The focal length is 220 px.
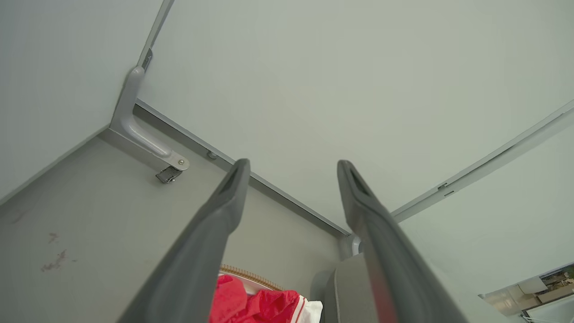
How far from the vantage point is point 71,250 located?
396 millimetres

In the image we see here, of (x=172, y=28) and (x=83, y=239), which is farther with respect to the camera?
(x=172, y=28)

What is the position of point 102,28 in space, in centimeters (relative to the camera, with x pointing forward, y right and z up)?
(29.9, -26.8, 17.8)

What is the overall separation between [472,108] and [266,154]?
62.1 centimetres

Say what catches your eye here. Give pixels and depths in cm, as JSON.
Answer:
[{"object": "clothing", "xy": [255, 305], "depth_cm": 43.3}]

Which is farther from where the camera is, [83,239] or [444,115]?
[444,115]

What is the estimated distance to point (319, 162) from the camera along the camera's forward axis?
738mm

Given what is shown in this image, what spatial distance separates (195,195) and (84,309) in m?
0.34

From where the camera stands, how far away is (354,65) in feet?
1.82

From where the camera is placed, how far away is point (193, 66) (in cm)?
57.0

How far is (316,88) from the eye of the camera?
59.3cm

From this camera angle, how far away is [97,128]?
481 millimetres

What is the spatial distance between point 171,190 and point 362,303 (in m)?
0.59

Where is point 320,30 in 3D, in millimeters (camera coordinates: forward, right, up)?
(511, 76, 288)

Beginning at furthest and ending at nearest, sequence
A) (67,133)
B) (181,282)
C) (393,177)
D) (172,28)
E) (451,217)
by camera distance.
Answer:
(451,217) → (393,177) → (172,28) → (67,133) → (181,282)

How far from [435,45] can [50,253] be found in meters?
0.92

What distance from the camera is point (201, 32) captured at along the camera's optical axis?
1.718ft

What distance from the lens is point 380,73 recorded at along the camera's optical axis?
562mm
